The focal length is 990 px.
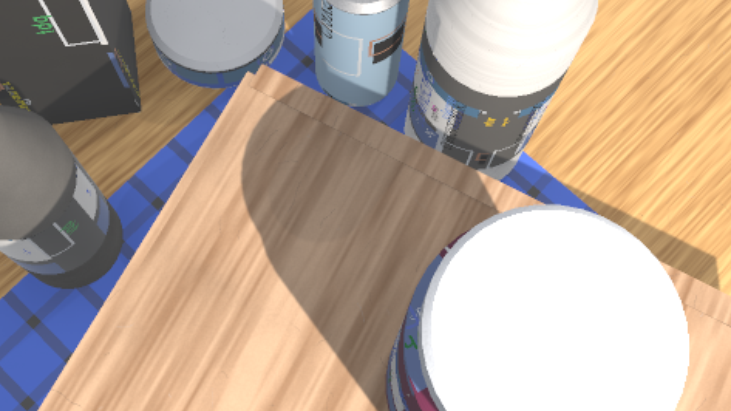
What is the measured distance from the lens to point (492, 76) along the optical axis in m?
0.449

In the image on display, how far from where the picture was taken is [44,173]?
1.477 feet

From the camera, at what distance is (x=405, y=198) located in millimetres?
372

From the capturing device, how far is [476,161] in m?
0.560

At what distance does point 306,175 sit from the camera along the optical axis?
0.373 m

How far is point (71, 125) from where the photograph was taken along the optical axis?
61.8 centimetres

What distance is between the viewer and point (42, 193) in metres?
0.454

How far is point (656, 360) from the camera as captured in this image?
236 mm

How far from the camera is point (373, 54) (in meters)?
0.549
